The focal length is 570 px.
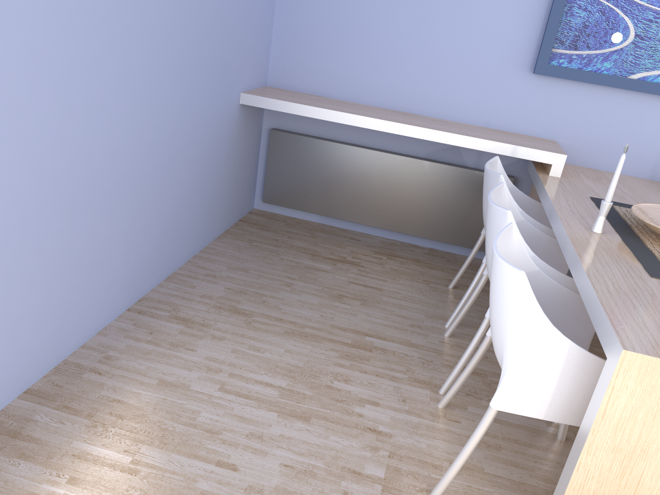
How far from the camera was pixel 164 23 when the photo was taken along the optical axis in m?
2.30

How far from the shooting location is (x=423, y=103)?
352 centimetres

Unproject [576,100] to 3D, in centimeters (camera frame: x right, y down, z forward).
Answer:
(143, -85, 332)

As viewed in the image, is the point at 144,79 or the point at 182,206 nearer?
the point at 144,79

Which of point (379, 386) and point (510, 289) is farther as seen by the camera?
point (379, 386)

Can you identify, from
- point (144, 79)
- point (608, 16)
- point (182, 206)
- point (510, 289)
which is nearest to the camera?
point (510, 289)

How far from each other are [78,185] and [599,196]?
2.32 metres

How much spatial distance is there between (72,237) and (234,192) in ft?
5.21

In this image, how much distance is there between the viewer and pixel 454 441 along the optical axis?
6.72 feet

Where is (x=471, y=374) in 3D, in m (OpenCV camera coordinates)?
(0.61, 0.55, 2.47)

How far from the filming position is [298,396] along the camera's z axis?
2.15 meters

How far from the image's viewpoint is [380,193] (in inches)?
145

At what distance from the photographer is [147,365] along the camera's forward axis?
7.18 feet

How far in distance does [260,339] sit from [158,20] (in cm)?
136

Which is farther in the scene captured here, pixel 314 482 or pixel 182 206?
pixel 182 206

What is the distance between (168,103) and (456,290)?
6.02ft

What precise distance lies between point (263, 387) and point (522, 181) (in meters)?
2.20

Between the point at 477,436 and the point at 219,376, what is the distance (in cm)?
100

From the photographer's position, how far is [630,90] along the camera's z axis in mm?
3237

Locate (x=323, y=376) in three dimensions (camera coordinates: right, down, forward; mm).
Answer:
(-27, 518, 2292)

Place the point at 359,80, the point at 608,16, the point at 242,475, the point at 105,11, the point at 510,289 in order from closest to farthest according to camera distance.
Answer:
the point at 510,289 → the point at 242,475 → the point at 105,11 → the point at 608,16 → the point at 359,80

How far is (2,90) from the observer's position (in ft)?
5.12

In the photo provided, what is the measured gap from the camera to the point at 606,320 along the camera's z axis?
1497 millimetres
